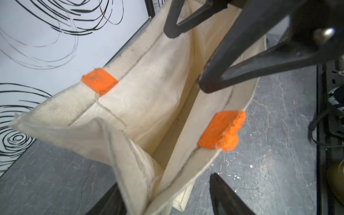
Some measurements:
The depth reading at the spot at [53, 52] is 39.5 cm.
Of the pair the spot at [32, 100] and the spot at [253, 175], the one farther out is the spot at [32, 100].
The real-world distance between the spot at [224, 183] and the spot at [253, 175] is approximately 25.3 cm.
